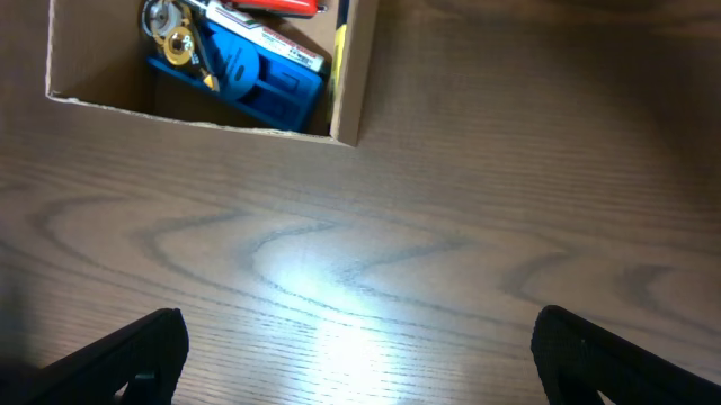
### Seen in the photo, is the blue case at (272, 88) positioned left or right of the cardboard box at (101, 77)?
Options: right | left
right

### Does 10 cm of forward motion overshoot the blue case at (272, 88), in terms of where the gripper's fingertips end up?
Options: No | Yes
No

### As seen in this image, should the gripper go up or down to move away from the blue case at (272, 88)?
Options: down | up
down

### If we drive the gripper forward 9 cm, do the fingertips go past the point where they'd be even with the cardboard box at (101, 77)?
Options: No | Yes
No

